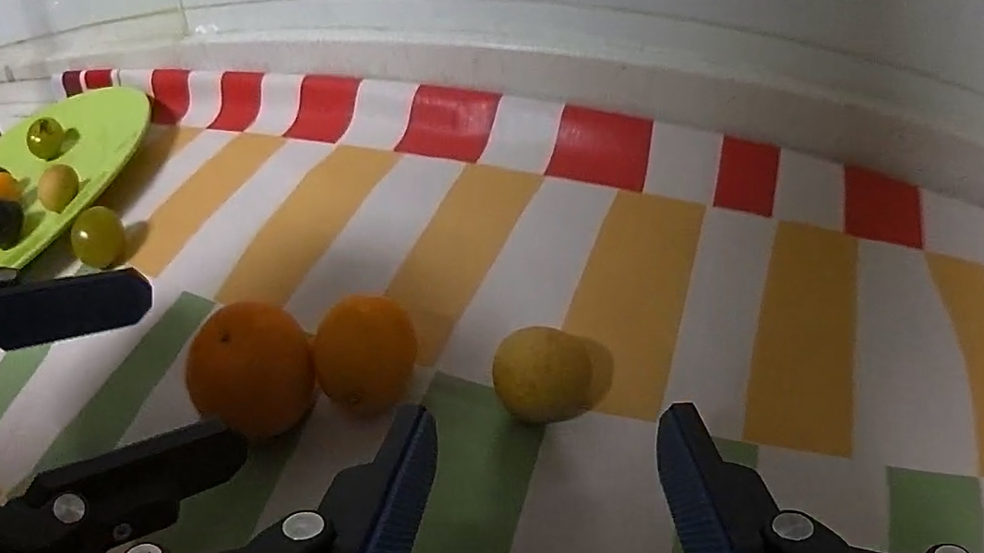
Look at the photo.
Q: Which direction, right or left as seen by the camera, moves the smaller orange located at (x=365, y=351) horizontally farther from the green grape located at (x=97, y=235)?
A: right
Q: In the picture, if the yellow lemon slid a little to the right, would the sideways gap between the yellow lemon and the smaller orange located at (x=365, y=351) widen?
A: yes
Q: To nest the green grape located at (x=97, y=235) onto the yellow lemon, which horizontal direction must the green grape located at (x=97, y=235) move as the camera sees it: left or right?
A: right
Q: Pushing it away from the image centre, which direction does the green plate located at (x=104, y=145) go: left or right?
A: left
